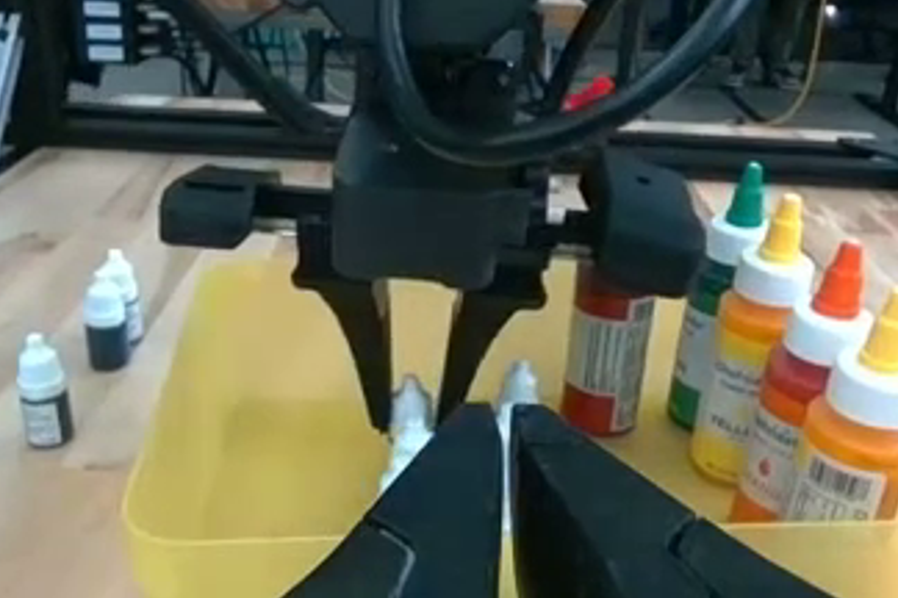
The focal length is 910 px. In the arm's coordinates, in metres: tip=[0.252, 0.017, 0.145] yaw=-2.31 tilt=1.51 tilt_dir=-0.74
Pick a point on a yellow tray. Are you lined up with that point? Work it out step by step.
Yellow tray: at (261, 460)
Going straight down, the gripper lands: below the image
Gap right in the image ≈ -0.080 m
Gap up in the image ≈ 0.222 m
Image right, in the arm's axes = (cos(yaw), sin(yaw)) = (cos(-2.31), sin(-2.31)) = (-0.674, -0.739)
Image up, in the arm's axes = (-sin(yaw), cos(yaw)) = (0.739, -0.674)
Move = gap right × image right + gap up × image up = -0.080 × (-0.674, -0.739) + 0.222 × (0.739, -0.674) = (0.218, -0.091) m
Goal = tip + move = (0.252, 0.017) + (0.218, -0.091) = (0.470, -0.074) m
Length of the move = √(0.218² + (-0.091)²) = 0.236 m
Lined up (within 0.02 m)? 0.236 ≥ 0.02, so no
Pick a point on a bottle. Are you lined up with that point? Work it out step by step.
Bottle: at (860, 455)
Going straight down, the gripper lands: below the image
Gap right in the image ≈ 0.117 m
Gap up in the image ≈ 0.133 m
Image right, in the arm's axes = (cos(yaw), sin(yaw)) = (cos(-2.31), sin(-2.31)) = (-0.674, -0.739)
Image up, in the arm's axes = (-sin(yaw), cos(yaw)) = (0.739, -0.674)
Move = gap right × image right + gap up × image up = 0.117 × (-0.674, -0.739) + 0.133 × (0.739, -0.674) = (0.019, -0.176) m
Goal = tip + move = (0.252, 0.017) + (0.019, -0.176) = (0.271, -0.159) m
Length of the move = √(0.019² + (-0.176)²) = 0.177 m
Lined up (within 0.02 m)? 0.177 ≥ 0.02, so no
